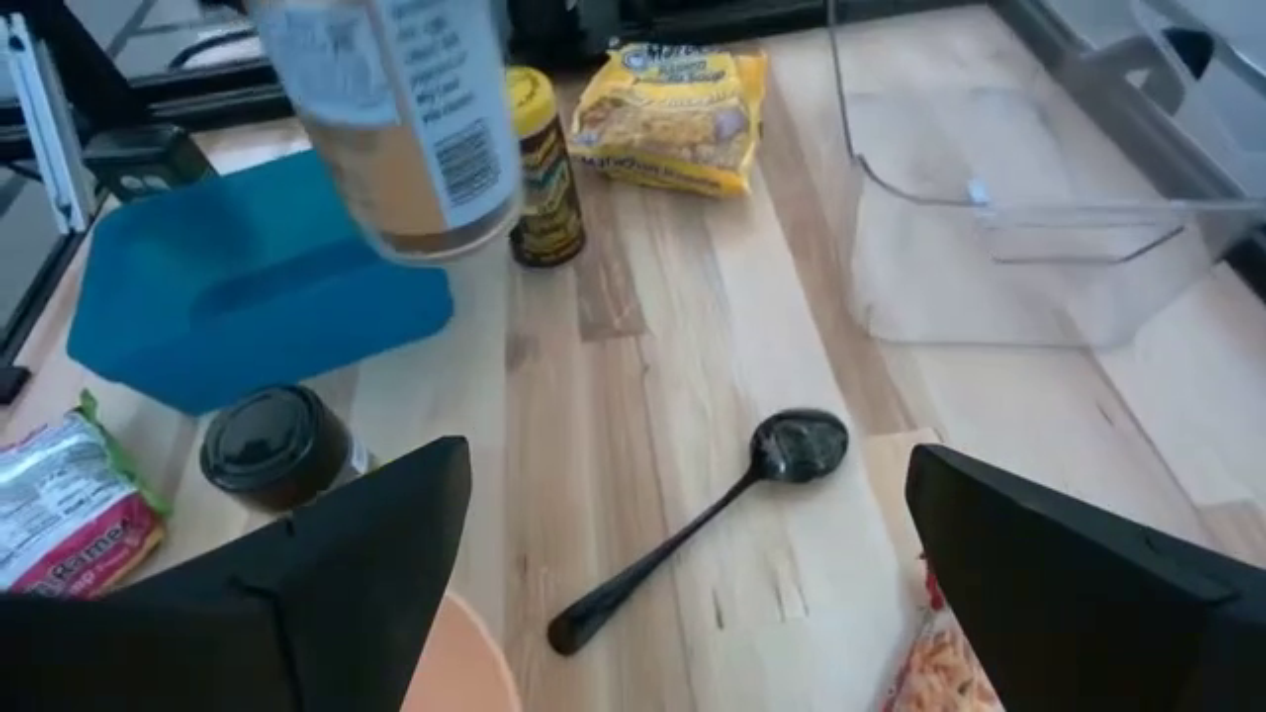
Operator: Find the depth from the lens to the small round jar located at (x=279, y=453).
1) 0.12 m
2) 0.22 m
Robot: 2
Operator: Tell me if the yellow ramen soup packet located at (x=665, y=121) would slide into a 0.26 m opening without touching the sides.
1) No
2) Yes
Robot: 2
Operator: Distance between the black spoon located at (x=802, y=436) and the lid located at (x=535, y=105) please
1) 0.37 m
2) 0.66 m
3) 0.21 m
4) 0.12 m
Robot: 3
